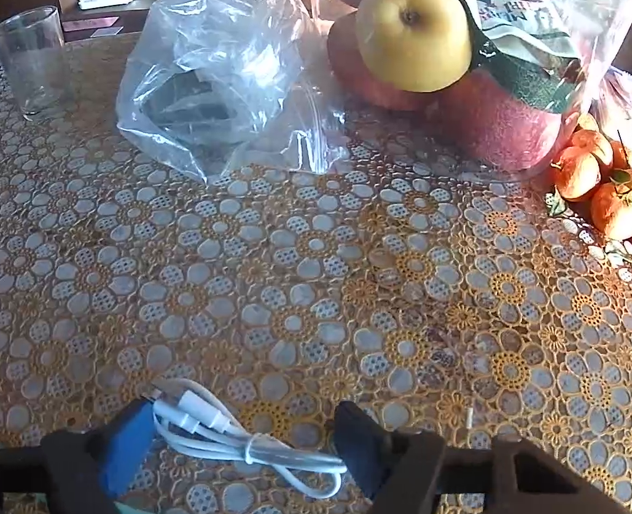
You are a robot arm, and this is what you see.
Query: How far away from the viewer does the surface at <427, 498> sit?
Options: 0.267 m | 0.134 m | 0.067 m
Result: 0.067 m
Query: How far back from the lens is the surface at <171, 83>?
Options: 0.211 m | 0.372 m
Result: 0.211 m
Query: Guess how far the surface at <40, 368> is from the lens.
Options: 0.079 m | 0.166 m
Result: 0.166 m
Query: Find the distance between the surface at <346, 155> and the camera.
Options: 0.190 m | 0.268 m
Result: 0.268 m
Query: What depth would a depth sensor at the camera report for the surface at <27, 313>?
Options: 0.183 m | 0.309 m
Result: 0.183 m
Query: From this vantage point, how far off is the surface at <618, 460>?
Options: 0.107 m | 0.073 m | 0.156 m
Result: 0.156 m
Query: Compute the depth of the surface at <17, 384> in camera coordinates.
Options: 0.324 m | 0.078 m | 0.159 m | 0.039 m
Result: 0.159 m
